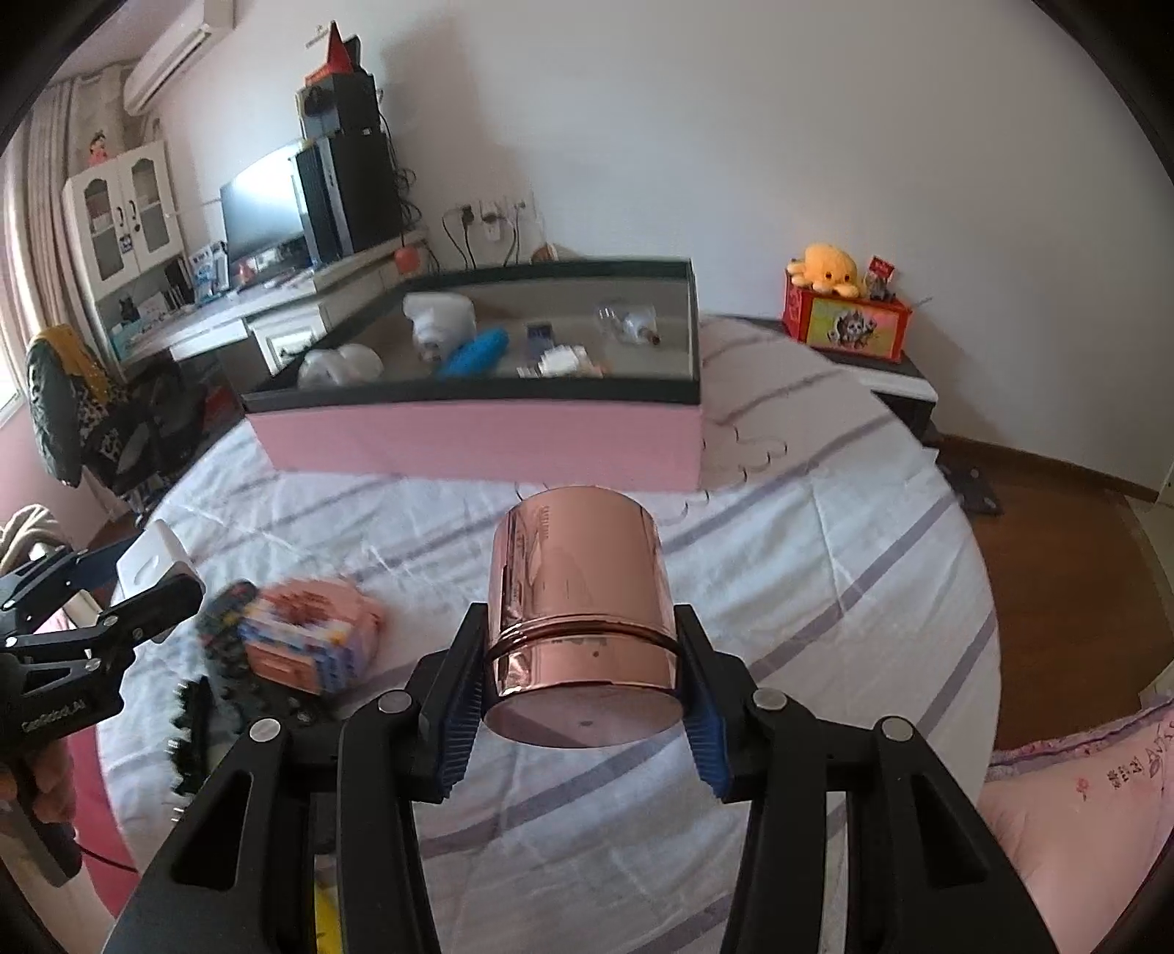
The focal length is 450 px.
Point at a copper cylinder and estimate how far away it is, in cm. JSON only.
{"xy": [580, 643], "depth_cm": 8.5}
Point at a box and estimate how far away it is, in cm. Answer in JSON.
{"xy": [858, 326], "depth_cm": 91.1}
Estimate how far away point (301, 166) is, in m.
0.76
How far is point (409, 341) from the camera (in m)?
0.38
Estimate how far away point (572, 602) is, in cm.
9.1
